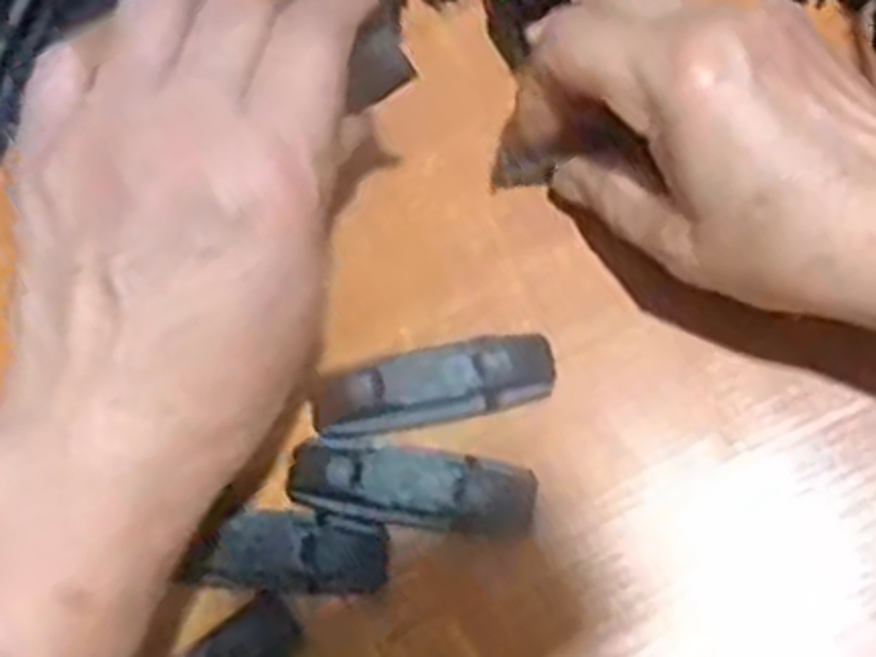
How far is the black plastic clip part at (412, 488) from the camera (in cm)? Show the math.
Edges: (288, 471), (535, 504)
Real size ≈ 7.3 cm
Size in the image = sqrt((535 - 288)^2 + (504 - 471)^2) = 249 px
Focal length ≈ 1210 px
Depth = focal length * real size / size in the image = 1210 * 7.3 / 249 = 35.5 cm
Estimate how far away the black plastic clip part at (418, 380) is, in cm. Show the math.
Edges: (311, 409), (555, 361)
Real size ≈ 7.5 cm
Size in the image = sqrt((555 - 311)^2 + (409 - 361)^2) = 249 px
Depth = focal length * real size / size in the image = 1210 * 7.5 / 249 = 36.4 cm
